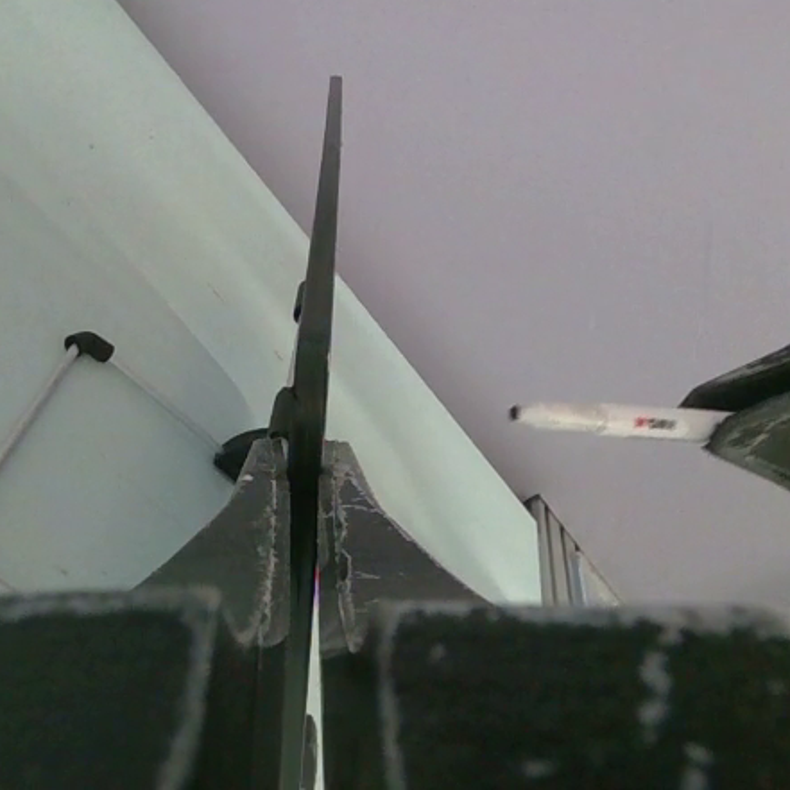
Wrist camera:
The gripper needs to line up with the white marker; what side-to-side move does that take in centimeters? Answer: 9.2 to the right
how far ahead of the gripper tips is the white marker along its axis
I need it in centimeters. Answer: 5.5
